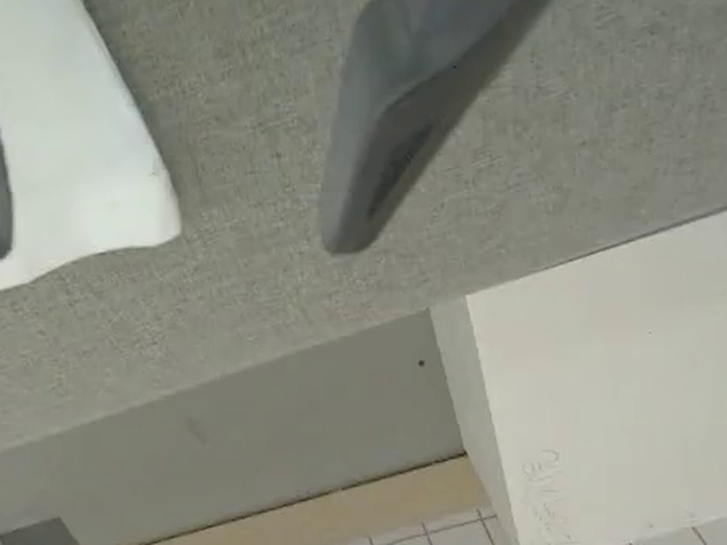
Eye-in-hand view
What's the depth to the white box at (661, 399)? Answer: Relative to the camera, the white box at (661, 399) sits at a depth of 62.3 cm.
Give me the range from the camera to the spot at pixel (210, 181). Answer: The distance between the lens and the spot at pixel (210, 181) is 21.7 cm.
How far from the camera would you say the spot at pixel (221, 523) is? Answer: The spot at pixel (221, 523) has a depth from the camera of 79.3 cm.
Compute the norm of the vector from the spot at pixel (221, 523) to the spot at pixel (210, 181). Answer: The spot at pixel (221, 523) and the spot at pixel (210, 181) sit about 64.9 cm from each other.
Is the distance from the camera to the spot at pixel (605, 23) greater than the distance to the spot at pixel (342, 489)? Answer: No.
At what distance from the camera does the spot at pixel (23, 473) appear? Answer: The distance between the lens and the spot at pixel (23, 473) is 71.3 cm.
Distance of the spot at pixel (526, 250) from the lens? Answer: Along the camera's viewing axis, the spot at pixel (526, 250) is 26.7 cm out.
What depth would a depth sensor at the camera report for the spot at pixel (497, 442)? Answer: The distance from the camera to the spot at pixel (497, 442) is 61.5 cm.
